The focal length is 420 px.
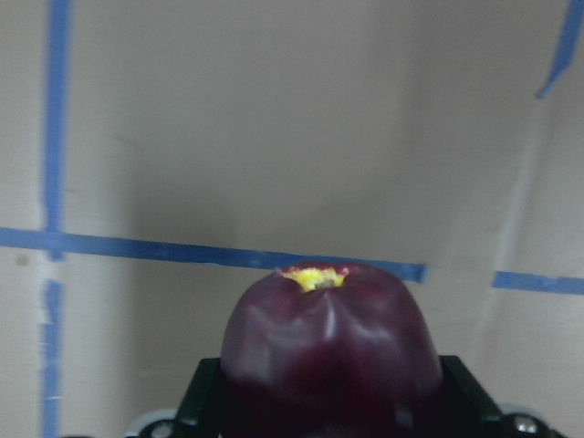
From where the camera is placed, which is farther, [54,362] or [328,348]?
[54,362]

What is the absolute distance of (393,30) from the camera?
192 mm

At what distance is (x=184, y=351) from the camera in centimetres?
22.0

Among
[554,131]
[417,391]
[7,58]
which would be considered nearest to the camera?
[417,391]

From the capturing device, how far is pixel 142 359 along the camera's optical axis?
0.719ft

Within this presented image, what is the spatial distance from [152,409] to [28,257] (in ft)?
0.331

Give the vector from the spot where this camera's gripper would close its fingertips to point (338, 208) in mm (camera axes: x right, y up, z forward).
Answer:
(9, 63, 48)

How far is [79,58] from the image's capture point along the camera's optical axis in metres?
0.186

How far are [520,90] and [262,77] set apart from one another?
124mm

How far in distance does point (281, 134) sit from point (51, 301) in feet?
0.463

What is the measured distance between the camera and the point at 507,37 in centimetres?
19.7

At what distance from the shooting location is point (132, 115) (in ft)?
0.634

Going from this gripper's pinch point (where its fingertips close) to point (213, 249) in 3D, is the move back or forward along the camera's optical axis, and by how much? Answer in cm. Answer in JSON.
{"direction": "forward", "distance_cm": 4.9}

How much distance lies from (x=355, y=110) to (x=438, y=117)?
41 millimetres

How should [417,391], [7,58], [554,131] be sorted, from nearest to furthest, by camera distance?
[417,391], [7,58], [554,131]

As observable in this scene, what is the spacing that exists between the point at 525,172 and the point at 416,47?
8.3 centimetres

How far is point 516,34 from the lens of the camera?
0.197 m

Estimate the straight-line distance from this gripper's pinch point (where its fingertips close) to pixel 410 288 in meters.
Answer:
0.080

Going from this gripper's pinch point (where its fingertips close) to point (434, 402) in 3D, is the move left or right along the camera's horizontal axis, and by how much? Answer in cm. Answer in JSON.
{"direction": "right", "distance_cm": 3.5}

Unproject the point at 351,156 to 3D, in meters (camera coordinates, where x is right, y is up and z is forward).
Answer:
(0.027, 0.030, 0.204)

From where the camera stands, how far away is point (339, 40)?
7.56 inches

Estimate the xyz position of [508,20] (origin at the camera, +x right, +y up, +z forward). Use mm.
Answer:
(99, 92, 196)

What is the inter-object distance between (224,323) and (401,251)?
0.323 ft

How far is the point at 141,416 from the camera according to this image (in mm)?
226

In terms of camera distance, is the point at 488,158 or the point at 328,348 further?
the point at 488,158

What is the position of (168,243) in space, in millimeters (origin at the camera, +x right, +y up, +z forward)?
(-63, -12, 207)

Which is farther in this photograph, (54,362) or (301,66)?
(54,362)
